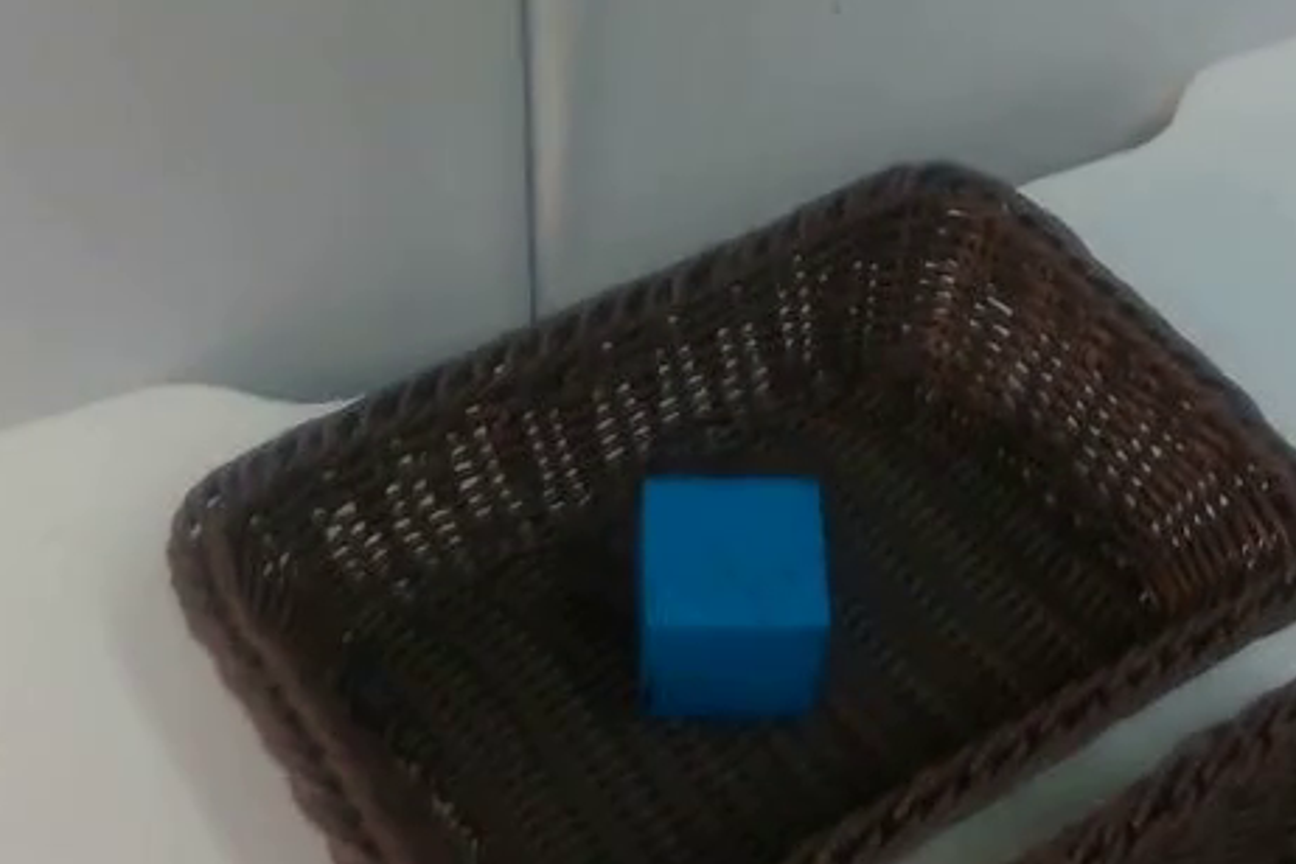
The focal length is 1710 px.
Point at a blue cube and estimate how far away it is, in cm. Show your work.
Location: (736, 610)
Edge pixels: (734, 478), (734, 716)
Apparent size = 716 - 478 = 238 px
Physical size ≈ 6.7 cm
Depth = focal length * physical size / apparent size = 1710 * 6.7 / 238 = 48.1 cm
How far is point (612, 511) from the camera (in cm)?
53.4
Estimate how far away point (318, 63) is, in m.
0.491
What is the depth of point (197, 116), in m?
0.486
